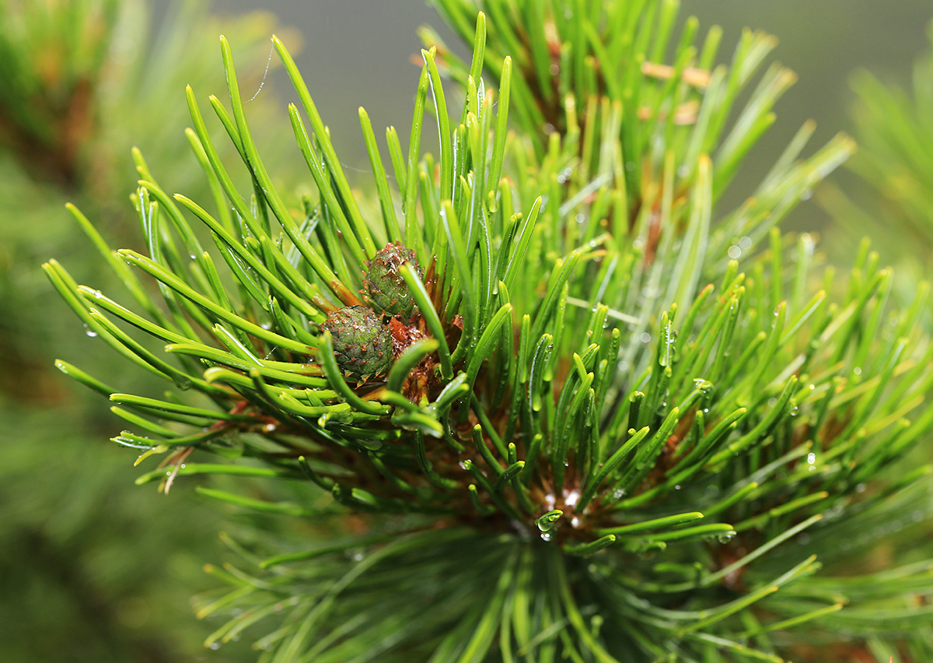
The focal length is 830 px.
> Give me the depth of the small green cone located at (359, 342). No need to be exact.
176 mm
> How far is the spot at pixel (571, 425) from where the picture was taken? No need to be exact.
192 mm
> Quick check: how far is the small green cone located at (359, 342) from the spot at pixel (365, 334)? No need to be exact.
2 mm
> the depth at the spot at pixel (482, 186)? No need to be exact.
166 mm
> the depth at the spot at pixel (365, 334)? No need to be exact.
176 mm
